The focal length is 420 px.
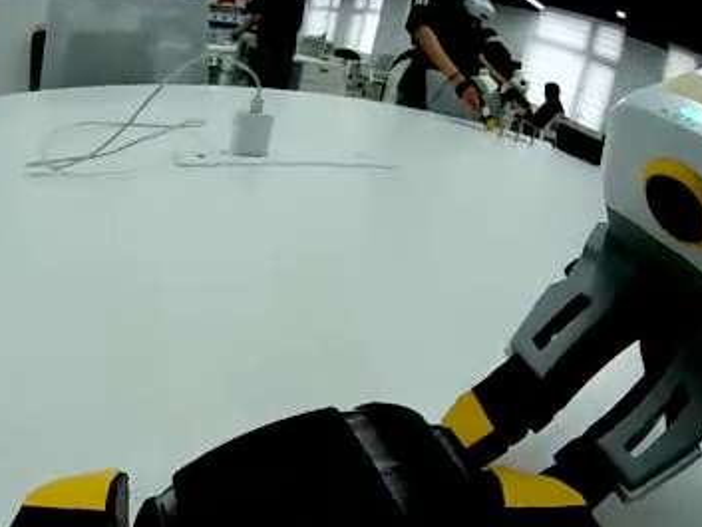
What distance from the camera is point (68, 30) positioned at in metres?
0.760

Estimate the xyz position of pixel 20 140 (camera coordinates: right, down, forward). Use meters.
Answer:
(-0.433, -0.173, 0.419)

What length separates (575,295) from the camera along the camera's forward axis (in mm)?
144

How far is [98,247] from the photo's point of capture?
0.255 m

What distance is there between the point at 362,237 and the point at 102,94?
713 millimetres

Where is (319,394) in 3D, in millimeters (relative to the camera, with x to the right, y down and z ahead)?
(-15, 63, 196)

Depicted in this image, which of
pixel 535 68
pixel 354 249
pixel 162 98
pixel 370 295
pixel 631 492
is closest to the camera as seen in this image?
pixel 631 492

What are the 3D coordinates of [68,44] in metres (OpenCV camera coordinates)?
(-0.683, -0.559, 0.772)

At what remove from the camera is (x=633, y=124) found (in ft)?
0.321

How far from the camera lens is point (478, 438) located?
5.35 inches

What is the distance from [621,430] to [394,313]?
176mm

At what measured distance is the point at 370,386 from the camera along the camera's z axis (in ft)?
0.683

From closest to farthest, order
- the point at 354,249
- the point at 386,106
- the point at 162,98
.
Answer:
1. the point at 354,249
2. the point at 162,98
3. the point at 386,106

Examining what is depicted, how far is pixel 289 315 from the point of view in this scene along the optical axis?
243 millimetres

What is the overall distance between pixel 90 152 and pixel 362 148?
39.5 centimetres

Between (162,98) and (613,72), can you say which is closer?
(162,98)

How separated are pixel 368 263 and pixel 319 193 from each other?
137mm

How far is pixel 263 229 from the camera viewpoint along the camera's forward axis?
12.99 inches

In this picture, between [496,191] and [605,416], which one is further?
[496,191]

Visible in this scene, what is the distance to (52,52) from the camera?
75.3 centimetres

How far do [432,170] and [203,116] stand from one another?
377 mm

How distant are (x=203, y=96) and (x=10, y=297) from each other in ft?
2.396

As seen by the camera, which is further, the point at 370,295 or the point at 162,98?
the point at 162,98
